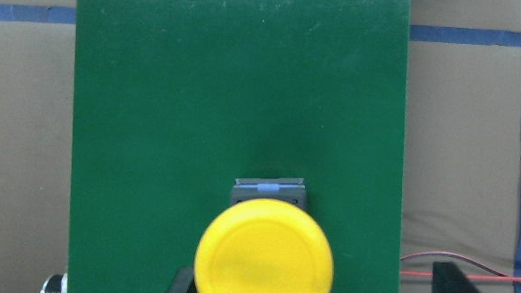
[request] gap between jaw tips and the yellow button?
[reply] 41mm
